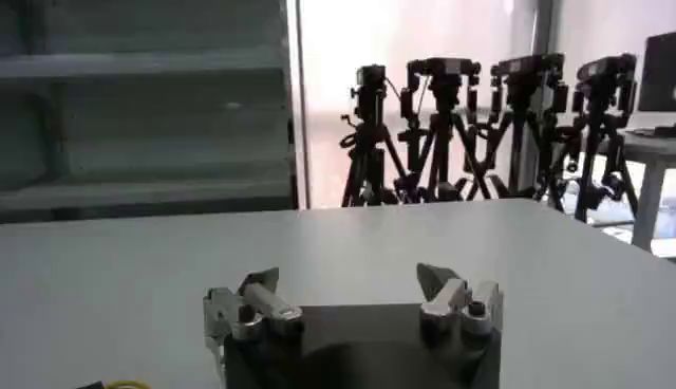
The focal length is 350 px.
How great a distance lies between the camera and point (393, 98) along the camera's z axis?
152.0cm

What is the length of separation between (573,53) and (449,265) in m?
1.689

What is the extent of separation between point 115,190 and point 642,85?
224.7cm

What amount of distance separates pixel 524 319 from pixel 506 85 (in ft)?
4.234

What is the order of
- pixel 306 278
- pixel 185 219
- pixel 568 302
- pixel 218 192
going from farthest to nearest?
pixel 218 192
pixel 185 219
pixel 306 278
pixel 568 302

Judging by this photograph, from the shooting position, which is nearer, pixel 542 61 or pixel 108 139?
pixel 542 61

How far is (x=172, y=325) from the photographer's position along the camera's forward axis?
27.4cm

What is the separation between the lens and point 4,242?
18.40 inches

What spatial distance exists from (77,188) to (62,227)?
0.729 m

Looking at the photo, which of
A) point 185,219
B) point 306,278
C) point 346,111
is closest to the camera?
point 306,278

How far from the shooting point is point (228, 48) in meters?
1.311

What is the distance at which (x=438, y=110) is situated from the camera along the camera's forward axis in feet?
3.966

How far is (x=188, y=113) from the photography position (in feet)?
4.322

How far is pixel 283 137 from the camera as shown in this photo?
136.4cm

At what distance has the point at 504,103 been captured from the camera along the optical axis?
136.2 cm

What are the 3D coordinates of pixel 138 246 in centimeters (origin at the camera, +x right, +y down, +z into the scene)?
(-25.3, 5.6, 43.2)

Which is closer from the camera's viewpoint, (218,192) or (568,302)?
(568,302)

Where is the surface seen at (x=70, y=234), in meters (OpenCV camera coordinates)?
(-0.386, 0.047, 0.491)

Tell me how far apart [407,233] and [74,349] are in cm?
34.5

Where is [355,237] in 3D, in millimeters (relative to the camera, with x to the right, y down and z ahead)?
(16, 45, 437)

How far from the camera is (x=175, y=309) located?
11.66 inches

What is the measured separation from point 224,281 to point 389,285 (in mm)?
158

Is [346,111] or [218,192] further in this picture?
[346,111]
